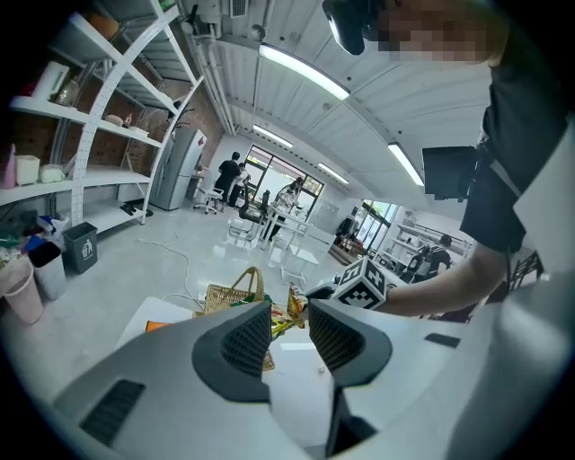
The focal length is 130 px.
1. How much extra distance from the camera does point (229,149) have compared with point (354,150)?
1.25m
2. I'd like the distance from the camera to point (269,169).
4.40m
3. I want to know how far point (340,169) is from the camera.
3.75m
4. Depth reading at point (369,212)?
4.32m
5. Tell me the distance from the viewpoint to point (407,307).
0.18m
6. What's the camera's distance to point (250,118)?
3.13m
